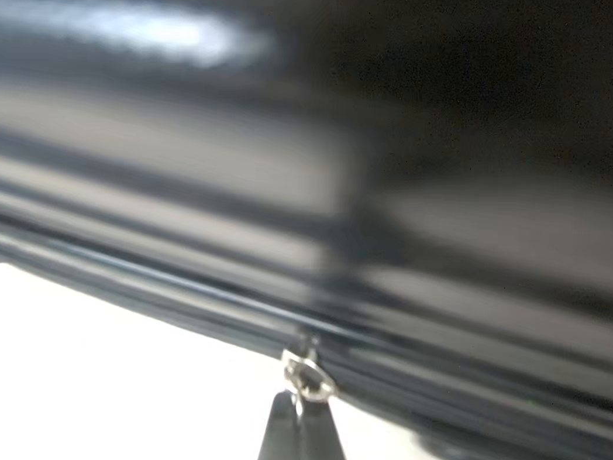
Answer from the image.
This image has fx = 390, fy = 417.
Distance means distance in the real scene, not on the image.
For the log: distance between pixel (x=90, y=365) and pixel (x=112, y=339)?

Looks like 17 mm.

Estimate the distance between the camera and pixel (x=112, y=339).

It's roughly 230 mm from the lens.

Check the photo: how much farther is pixel (x=29, y=315) than pixel (x=221, y=423)?

That's about 37 mm.

How far is pixel (x=221, y=423) to pixel (x=205, y=458)?

approx 16 mm

